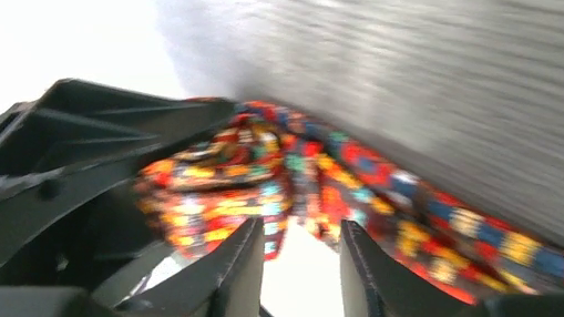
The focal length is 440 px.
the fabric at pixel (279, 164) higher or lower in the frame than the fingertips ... higher
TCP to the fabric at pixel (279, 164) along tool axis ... 2.7 centimeters
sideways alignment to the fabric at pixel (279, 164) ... 0.8 centimeters left
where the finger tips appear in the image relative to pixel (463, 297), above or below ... above
